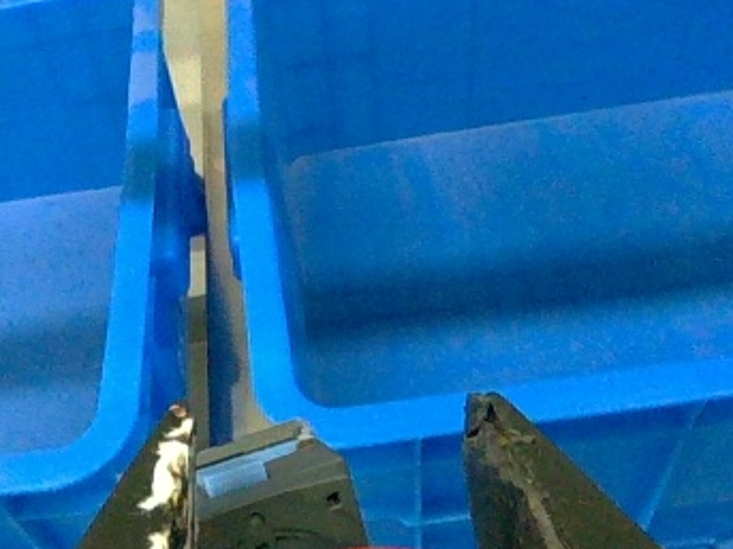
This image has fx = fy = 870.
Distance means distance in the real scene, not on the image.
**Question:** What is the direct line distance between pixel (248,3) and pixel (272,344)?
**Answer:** 22 cm

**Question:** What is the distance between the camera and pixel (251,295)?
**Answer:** 32 cm

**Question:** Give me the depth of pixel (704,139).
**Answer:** 58 cm

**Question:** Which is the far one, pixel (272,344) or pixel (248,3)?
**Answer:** Pixel (248,3)

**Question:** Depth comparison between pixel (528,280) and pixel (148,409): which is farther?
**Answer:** Pixel (528,280)

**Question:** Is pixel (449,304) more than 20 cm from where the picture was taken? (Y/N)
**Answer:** Y

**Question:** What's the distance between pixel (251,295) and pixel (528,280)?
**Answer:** 24 cm

